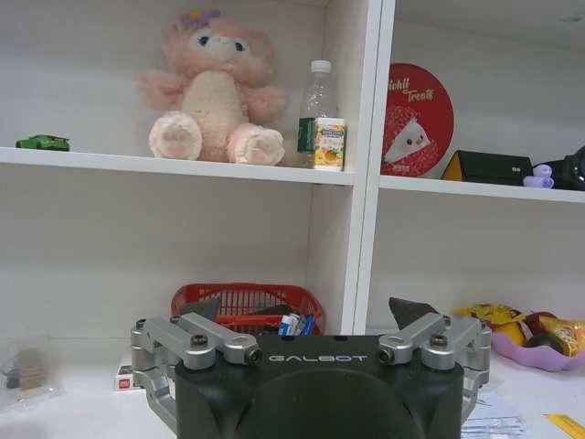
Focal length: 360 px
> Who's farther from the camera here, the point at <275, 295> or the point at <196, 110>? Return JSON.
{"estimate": "point at <275, 295>"}
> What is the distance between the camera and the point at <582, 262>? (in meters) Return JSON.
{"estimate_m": 0.87}
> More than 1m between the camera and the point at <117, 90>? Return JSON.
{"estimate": false}
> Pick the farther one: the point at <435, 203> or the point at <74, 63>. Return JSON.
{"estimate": "point at <435, 203>"}
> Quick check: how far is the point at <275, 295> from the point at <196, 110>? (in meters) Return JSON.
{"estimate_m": 0.39}
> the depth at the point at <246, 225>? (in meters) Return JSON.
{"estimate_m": 0.72}
